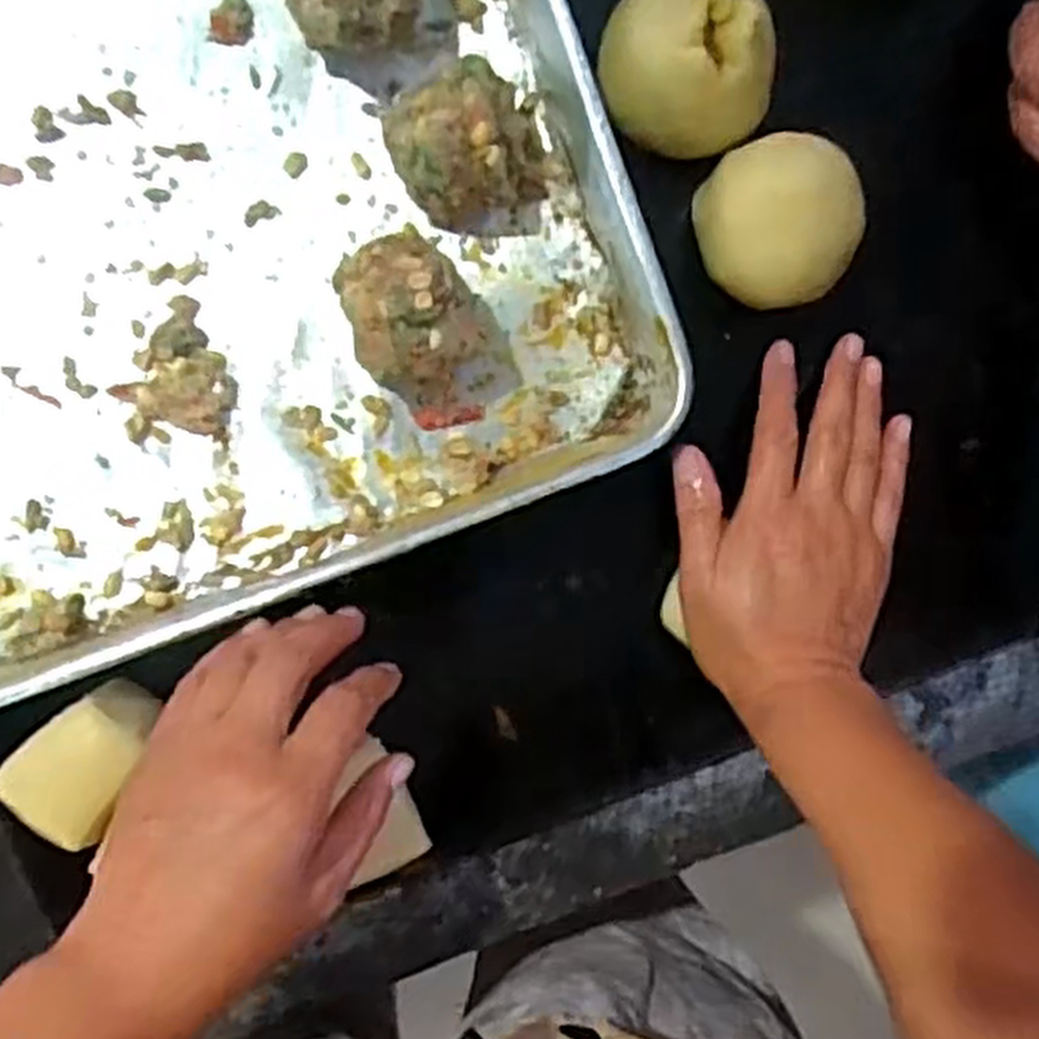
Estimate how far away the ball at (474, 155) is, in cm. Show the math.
Edges: (429, 77), (513, 217)
True size ≈ 6.9 cm
Apparent size = √((513 − 429)² + (217 − 77)²) = 163 px
Focal length ≈ 1040 px
Distance from the camera = focal length × true size ÷ apparent size = 1040 × 6.9 ÷ 163 = 44.0 cm
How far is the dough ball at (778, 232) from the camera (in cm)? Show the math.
Edges: (778, 131), (778, 309)
True size ≈ 7.8 cm
Apparent size = 309 − 131 = 178 px
Distance from the camera = focal length × true size ÷ apparent size = 1040 × 7.8 ÷ 178 = 45.6 cm
